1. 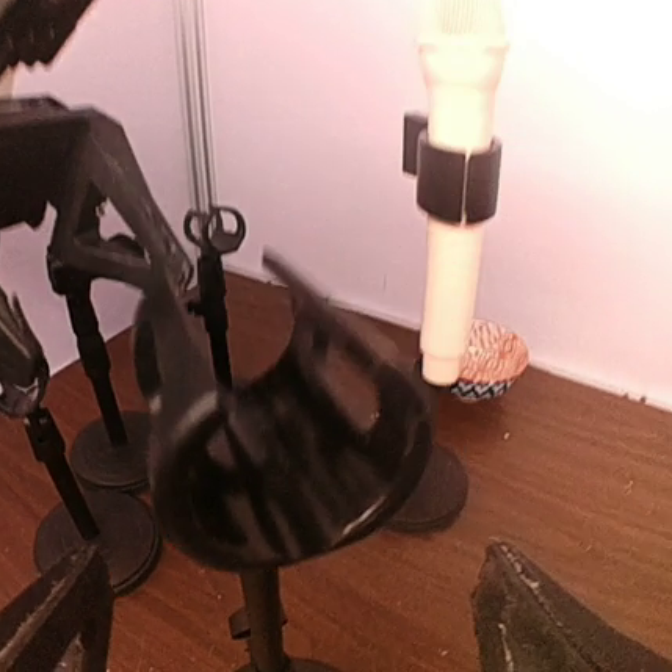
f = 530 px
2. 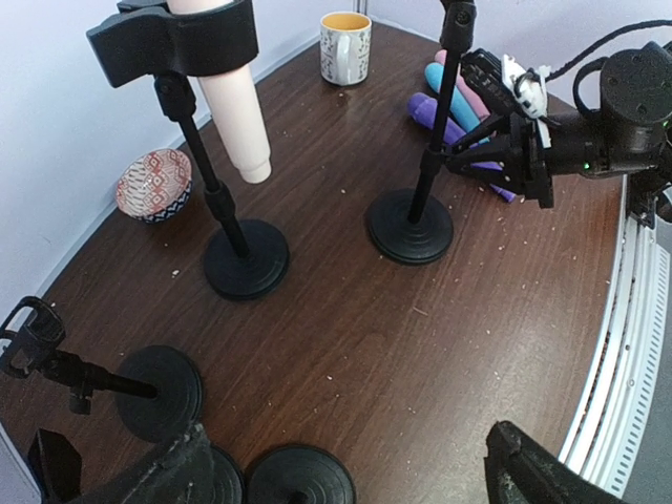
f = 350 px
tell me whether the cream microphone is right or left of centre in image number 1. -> right
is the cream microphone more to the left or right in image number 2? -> left
